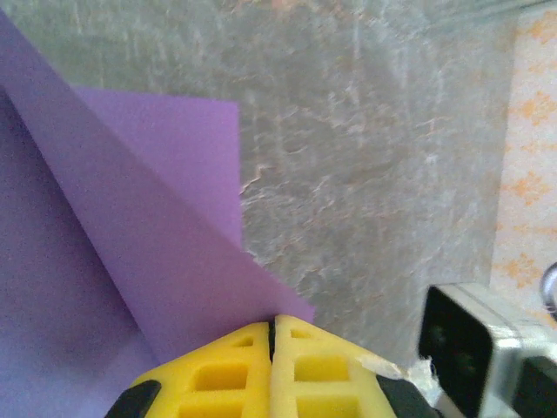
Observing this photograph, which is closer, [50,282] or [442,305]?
[50,282]

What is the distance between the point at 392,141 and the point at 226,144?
0.480ft

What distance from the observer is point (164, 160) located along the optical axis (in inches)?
4.16

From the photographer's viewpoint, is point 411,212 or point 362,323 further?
point 411,212

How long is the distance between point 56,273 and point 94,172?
0.100ft

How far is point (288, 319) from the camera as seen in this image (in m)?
0.088

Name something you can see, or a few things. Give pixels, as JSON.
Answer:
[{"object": "paper", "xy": [148, 234]}]

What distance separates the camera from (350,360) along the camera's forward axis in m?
0.068

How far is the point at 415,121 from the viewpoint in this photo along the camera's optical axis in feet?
0.858

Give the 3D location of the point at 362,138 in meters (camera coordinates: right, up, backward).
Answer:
(0.052, 0.042, -0.202)

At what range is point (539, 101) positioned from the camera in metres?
0.585

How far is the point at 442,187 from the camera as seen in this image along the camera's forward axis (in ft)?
1.063

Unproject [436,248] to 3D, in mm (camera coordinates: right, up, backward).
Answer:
(155, -37, -325)

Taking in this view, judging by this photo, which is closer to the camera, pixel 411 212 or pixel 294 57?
pixel 294 57

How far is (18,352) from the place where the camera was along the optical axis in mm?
84

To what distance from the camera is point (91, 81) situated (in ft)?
0.298

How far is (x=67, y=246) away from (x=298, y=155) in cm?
10.2

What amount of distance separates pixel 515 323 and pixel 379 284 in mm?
113
